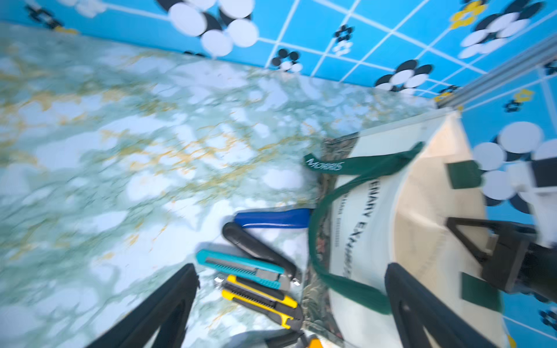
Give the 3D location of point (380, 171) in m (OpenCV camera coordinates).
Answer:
(0.110, 0.009, 0.232)

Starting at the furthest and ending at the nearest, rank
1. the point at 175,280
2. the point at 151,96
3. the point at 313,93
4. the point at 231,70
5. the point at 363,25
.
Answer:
1. the point at 313,93
2. the point at 231,70
3. the point at 363,25
4. the point at 151,96
5. the point at 175,280

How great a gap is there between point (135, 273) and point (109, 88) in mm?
282

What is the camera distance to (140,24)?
1.074 feet

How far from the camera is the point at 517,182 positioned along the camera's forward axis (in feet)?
1.722

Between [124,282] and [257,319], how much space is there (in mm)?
202

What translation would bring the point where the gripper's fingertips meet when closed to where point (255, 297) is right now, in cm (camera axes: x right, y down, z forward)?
(-5.2, 14.9, 21.5)

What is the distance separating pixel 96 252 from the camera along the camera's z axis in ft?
0.886

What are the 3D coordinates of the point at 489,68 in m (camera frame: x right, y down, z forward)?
(0.560, -0.247, 0.538)

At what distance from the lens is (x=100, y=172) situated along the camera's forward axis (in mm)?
294

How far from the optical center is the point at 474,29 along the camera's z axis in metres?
0.411

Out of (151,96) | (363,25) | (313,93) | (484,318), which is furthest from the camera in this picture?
(313,93)

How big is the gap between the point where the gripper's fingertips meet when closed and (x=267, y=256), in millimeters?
258

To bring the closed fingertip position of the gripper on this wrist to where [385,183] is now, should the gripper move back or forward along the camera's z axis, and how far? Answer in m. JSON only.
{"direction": "forward", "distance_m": 0.128}

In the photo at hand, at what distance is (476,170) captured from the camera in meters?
0.279

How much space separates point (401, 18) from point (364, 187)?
33.2cm

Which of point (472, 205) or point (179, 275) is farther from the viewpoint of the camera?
point (472, 205)

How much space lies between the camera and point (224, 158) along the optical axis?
0.365 m

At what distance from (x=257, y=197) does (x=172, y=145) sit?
0.565ft

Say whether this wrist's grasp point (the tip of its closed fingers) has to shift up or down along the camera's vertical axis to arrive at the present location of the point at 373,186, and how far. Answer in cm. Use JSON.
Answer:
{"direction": "up", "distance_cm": 2.4}

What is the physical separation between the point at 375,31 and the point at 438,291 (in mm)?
435

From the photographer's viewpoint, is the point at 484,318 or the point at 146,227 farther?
the point at 146,227

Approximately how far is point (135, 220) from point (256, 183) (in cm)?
19.5

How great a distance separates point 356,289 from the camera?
18.7 centimetres

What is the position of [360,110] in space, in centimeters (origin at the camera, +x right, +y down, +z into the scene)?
(19.5, -13.4, 52.6)

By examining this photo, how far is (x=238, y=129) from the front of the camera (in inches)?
15.37

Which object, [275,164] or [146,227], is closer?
[146,227]
